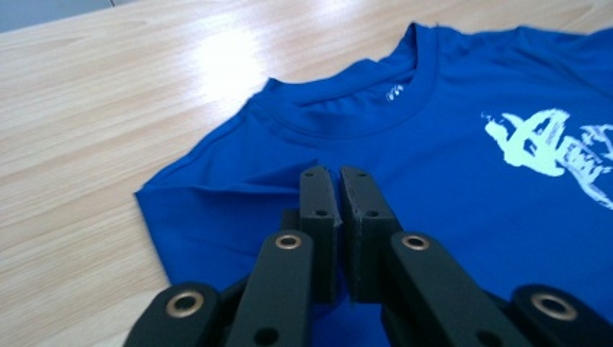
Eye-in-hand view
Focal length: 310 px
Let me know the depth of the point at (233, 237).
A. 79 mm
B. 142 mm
B. 142 mm
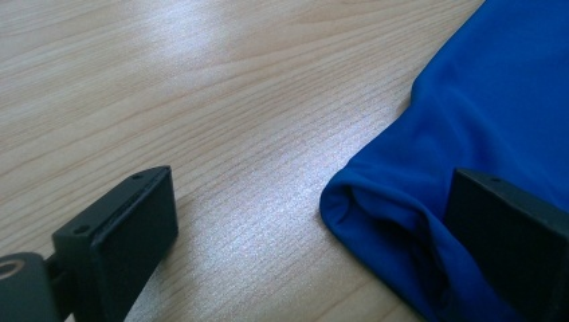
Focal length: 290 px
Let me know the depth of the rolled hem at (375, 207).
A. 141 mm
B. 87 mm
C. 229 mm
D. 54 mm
B. 87 mm
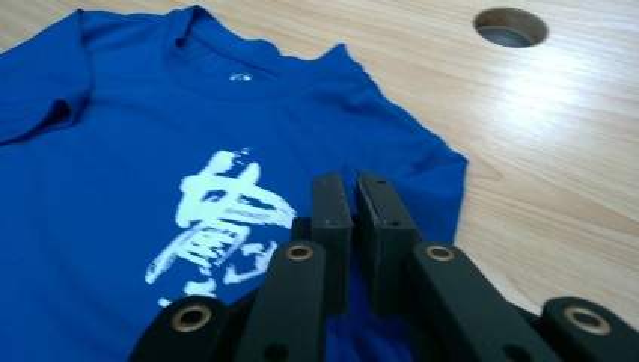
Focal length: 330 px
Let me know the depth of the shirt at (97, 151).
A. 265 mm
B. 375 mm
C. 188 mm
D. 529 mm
C. 188 mm
